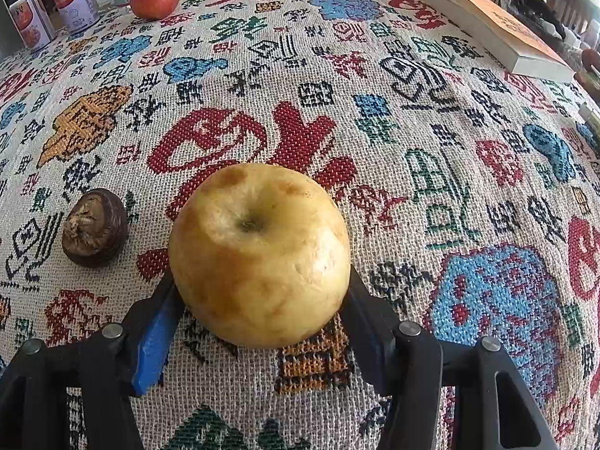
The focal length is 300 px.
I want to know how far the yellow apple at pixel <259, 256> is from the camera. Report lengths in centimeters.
8.0
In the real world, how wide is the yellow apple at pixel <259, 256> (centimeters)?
5.8
